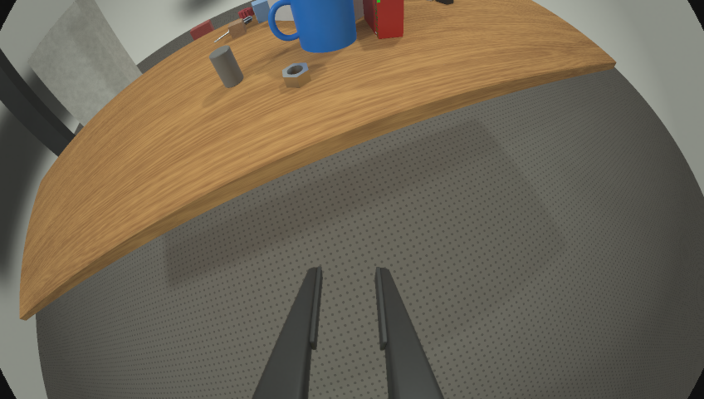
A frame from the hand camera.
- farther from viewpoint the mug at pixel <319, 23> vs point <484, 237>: Point <484, 237>.
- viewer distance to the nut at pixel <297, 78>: 25.7 centimeters.
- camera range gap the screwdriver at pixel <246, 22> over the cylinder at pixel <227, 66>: 15.0 centimeters.
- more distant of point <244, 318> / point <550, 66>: Point <244, 318>.
